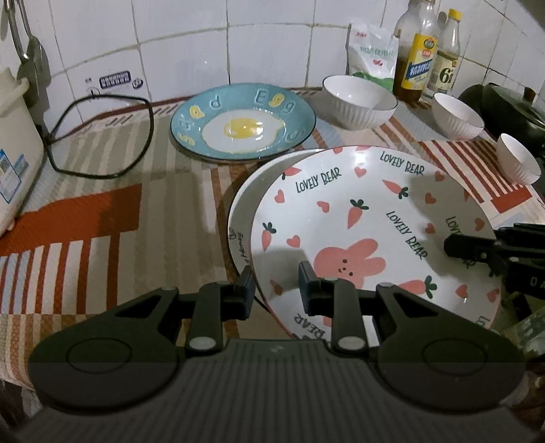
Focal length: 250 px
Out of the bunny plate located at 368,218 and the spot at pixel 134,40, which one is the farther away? the spot at pixel 134,40
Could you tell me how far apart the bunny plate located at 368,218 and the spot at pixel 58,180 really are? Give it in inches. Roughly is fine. 17 in
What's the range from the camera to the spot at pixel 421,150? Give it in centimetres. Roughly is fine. 35 cm
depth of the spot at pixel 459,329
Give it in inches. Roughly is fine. 2 in
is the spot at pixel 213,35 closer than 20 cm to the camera no
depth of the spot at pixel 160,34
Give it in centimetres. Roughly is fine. 31 cm
